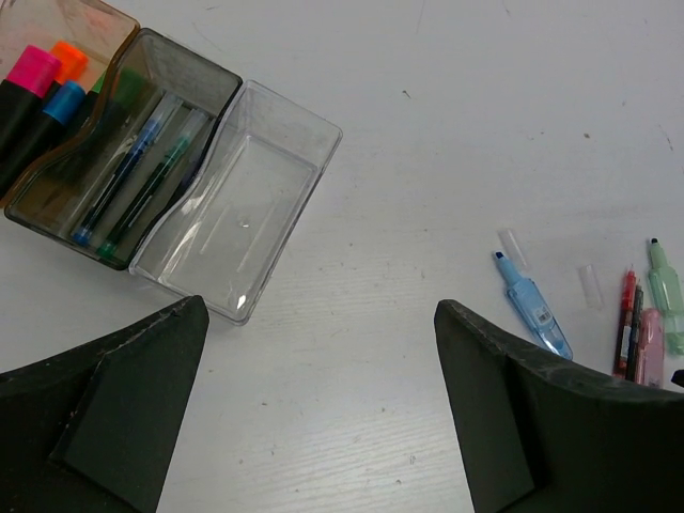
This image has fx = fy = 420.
10 cm: is point x=254, y=283 farther than that from the camera? Answer: Yes.
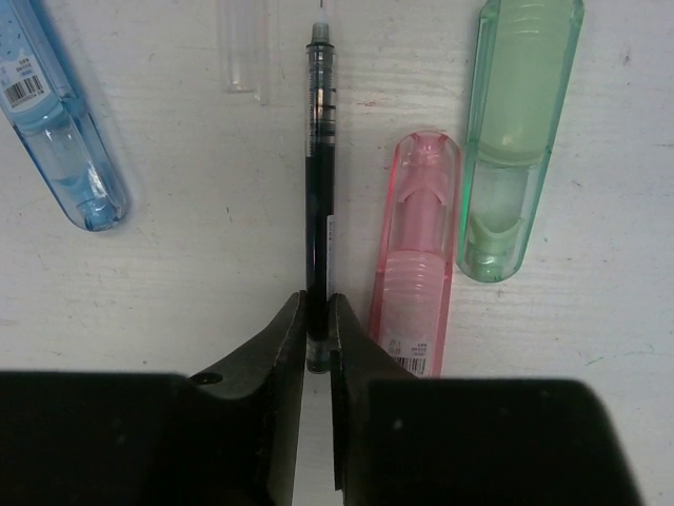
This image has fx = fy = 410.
8 cm: is point x=553, y=395 farther than that from the camera? Answer: No.
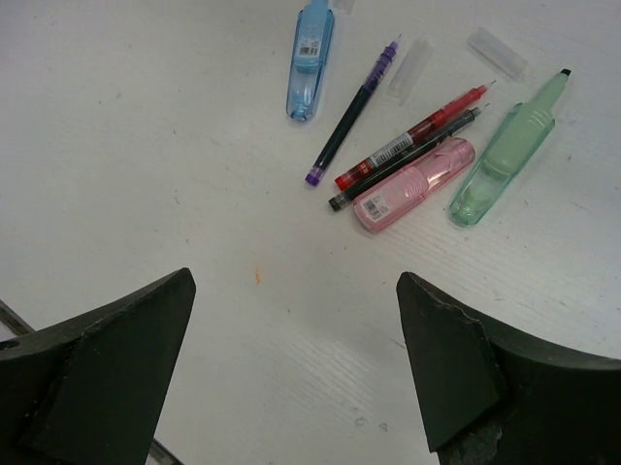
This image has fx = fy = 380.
50 cm: is point x=15, y=256 farther than that from the camera? Answer: No.
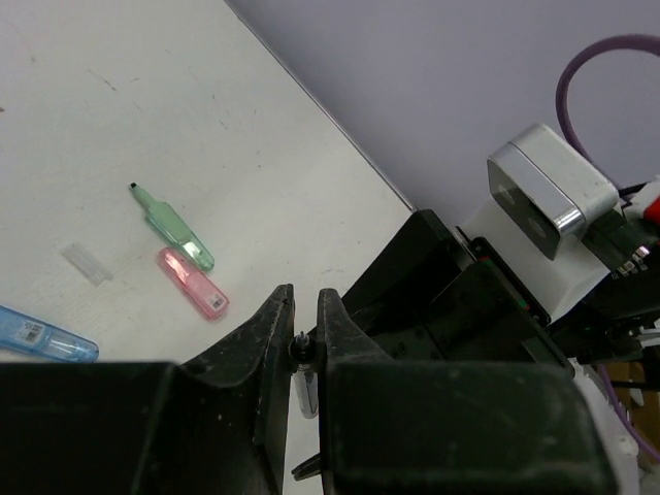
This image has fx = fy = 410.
100 cm: is point x=243, y=235 farther than that from the camera? Answer: No.
